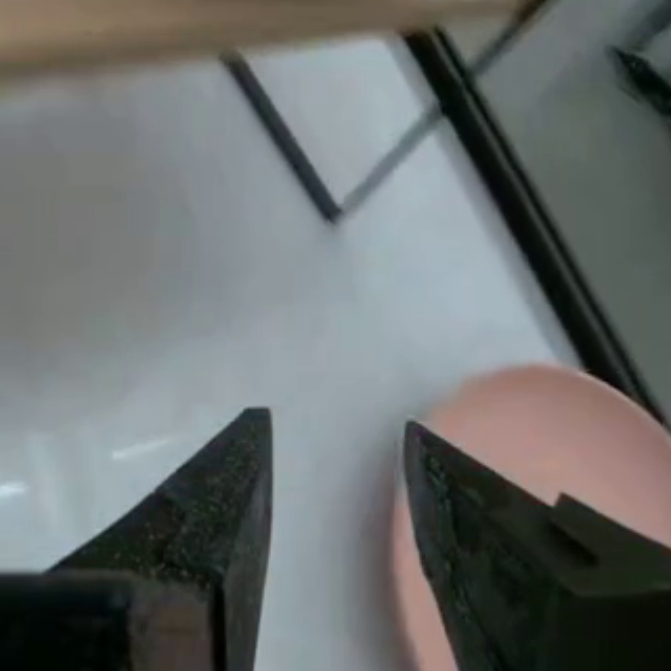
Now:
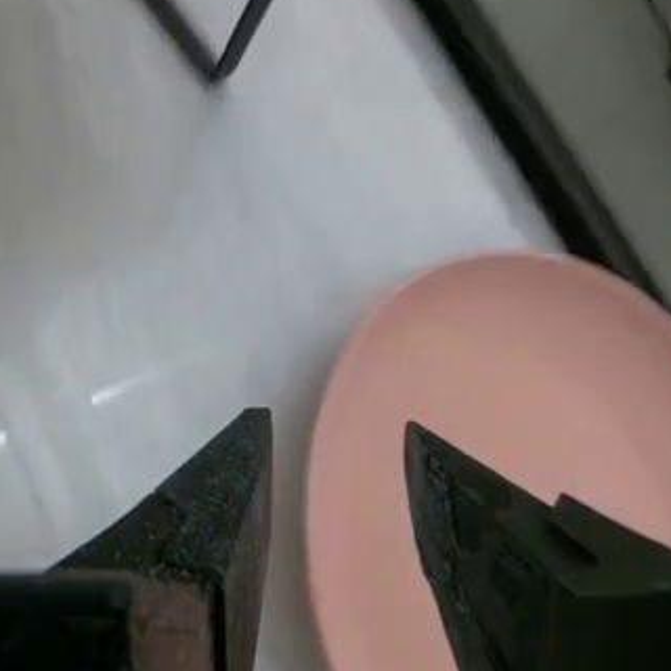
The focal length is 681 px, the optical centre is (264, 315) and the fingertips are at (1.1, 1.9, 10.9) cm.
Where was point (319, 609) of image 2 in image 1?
[416, 652]
